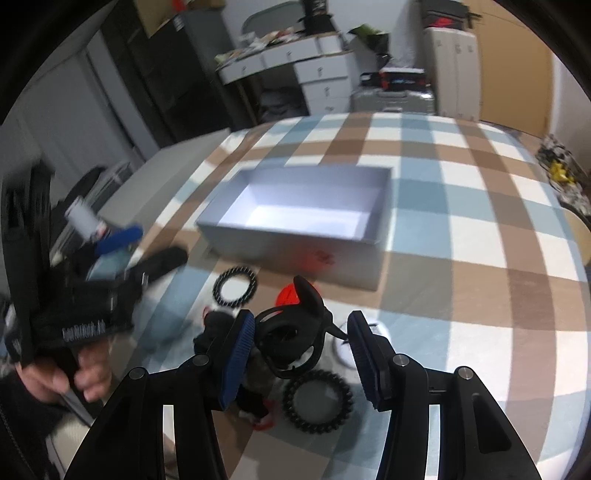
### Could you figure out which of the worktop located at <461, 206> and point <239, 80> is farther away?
Point <239, 80>.

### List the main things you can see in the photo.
There is a table with a checked cloth, an open grey box, black coiled rings, a black clip-like object held in gripper jaws, a second gripper device held by a hand, and a white desk in the background.

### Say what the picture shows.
A black gripper holds a dark clip-like object over a cloth-covered table with an open box and several small items, while a person's hand holds another gripper device at the left.

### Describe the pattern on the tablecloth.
It has a checked pattern of brown, beige, light blue and white.

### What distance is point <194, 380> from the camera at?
About 6.1 centimeters.

